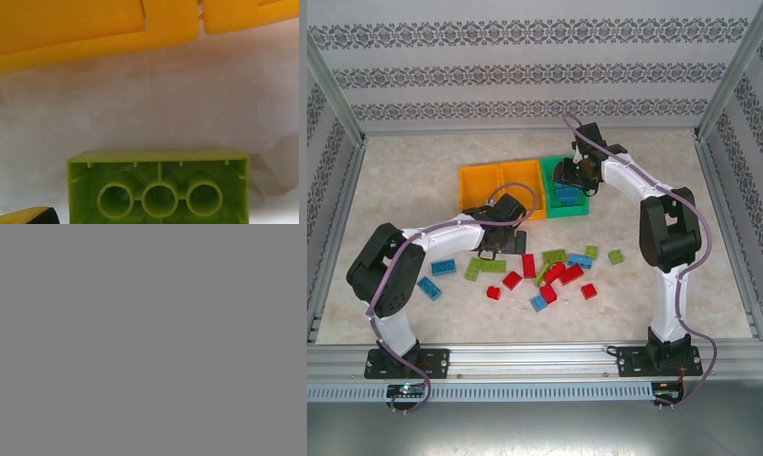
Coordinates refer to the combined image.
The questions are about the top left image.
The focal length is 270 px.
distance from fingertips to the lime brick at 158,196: 18 mm
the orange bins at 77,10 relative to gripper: 32 mm to the left / 67 mm up / 10 mm forward
